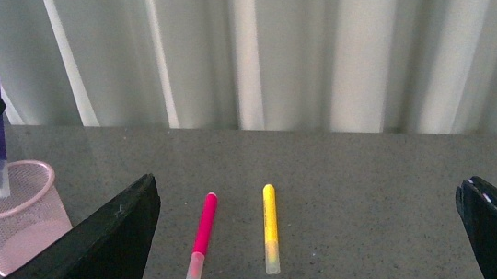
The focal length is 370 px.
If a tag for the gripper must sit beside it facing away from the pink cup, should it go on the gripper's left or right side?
right

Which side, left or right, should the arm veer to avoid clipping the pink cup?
right

